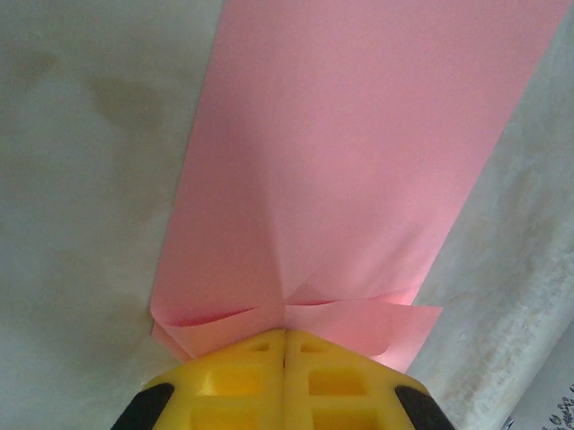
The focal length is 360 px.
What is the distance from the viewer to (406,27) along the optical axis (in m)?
0.07

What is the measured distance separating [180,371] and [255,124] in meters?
0.05

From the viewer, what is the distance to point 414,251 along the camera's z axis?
0.12 metres

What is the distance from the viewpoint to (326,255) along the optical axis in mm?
88

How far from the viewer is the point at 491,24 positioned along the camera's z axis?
0.298 feet

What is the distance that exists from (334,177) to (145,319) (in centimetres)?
4.7

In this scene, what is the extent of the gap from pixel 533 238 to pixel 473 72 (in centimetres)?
14.8

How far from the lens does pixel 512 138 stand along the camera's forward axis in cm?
12.8

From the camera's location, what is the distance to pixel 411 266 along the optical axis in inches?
4.69

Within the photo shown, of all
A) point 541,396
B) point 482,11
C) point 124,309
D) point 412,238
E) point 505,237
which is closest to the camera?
point 124,309

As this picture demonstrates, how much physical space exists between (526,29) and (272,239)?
97mm

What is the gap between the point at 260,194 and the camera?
0.223ft

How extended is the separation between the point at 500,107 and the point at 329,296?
80 millimetres

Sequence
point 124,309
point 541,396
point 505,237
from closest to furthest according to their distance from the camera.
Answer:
point 124,309
point 505,237
point 541,396

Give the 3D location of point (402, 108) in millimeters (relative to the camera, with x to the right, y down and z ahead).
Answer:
(27, -24, 82)

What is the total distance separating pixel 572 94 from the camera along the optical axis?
0.15 m

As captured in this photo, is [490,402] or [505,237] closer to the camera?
[505,237]

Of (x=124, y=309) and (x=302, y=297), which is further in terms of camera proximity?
(x=302, y=297)

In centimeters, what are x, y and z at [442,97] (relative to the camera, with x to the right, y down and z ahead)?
(3.9, -3.0, 9.0)

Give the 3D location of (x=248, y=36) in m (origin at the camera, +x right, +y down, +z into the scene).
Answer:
(-0.006, -0.027, 0.054)

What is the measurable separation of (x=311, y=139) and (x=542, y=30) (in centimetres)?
9.2

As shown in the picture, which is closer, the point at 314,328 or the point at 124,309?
the point at 124,309

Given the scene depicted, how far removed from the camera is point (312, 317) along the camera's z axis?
0.314 feet
